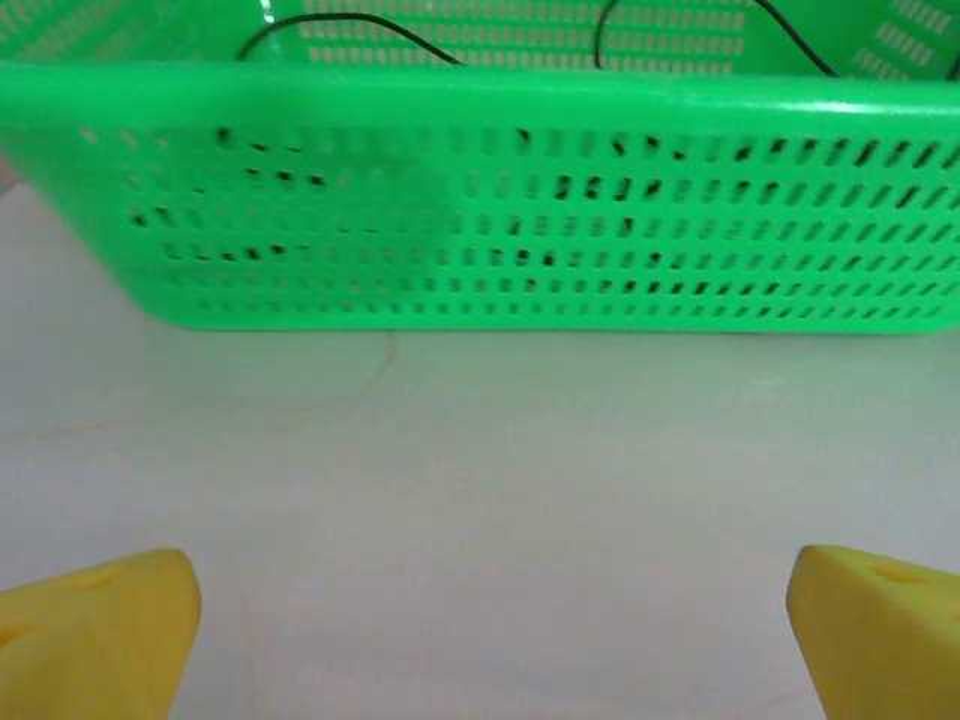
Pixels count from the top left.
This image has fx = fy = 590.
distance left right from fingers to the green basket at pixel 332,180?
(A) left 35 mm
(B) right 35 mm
A
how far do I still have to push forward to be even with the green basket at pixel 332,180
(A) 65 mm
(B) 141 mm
A
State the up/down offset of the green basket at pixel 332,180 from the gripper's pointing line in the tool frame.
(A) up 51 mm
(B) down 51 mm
A
